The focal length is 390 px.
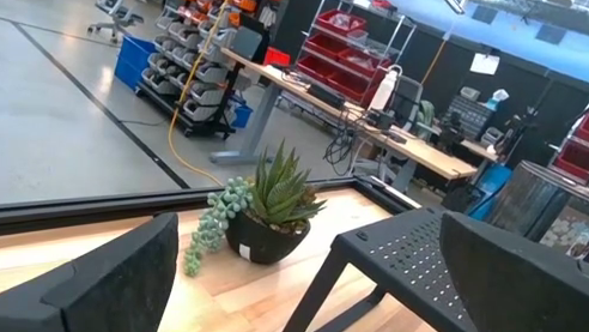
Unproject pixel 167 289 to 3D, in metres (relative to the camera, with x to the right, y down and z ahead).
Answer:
(-0.032, 0.031, 0.095)

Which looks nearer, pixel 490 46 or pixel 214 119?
pixel 214 119

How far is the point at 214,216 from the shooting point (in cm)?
41.8

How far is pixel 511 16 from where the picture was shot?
14.459 ft

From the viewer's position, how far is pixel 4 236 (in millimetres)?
323

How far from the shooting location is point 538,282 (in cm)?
7.5

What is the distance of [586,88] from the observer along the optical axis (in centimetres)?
372.0

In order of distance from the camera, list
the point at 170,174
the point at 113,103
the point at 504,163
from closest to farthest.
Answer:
the point at 170,174
the point at 113,103
the point at 504,163

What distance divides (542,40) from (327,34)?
2.329 m

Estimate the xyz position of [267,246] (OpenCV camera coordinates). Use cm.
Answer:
(-3.0, 8.8, 42.7)

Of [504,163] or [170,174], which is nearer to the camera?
[170,174]

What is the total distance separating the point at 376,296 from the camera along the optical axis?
468 millimetres

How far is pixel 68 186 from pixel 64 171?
14.9 cm

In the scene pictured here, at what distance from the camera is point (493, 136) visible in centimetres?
397.8

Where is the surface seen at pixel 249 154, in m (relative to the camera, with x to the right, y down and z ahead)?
(-0.384, -0.101, 3.273)

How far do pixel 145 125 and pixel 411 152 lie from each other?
2.002 m

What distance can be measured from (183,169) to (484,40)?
3.769 meters

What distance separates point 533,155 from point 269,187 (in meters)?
4.195

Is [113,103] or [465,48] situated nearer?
[113,103]

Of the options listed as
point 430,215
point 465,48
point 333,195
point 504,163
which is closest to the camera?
point 430,215

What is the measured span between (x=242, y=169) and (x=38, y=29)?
9.425ft

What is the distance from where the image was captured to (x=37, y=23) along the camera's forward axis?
157.69 inches

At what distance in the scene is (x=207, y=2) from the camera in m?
3.010
